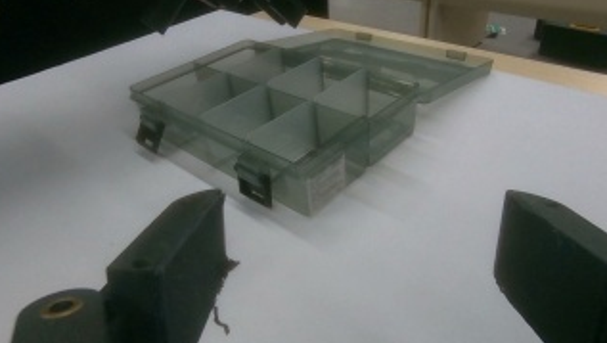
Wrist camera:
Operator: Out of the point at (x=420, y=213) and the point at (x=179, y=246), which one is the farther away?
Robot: The point at (x=420, y=213).
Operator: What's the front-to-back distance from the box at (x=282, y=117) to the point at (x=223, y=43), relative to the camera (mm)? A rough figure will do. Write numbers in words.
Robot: Two hundred sixty-one millimetres.
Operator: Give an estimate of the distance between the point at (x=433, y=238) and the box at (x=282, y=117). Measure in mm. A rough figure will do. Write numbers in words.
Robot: One hundred twenty-two millimetres.
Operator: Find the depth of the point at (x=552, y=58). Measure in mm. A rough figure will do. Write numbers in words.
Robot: One thousand nine hundred thirty-seven millimetres.
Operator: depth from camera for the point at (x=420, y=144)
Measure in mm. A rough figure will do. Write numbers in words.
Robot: Three hundred fifteen millimetres.
